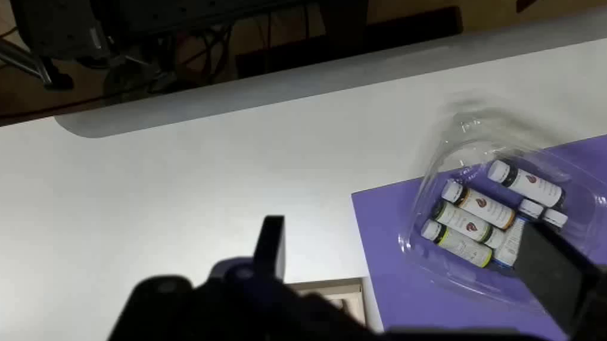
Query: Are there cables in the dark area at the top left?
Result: Yes, there are cables there.
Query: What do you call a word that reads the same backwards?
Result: A palindrome
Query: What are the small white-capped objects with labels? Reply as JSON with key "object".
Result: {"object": "bottles"}
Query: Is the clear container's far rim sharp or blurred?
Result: Somewhat blurred
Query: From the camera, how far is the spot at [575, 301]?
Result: Maybe 4.8 inches.
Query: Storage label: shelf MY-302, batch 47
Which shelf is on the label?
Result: The label gives shelf MY-302.
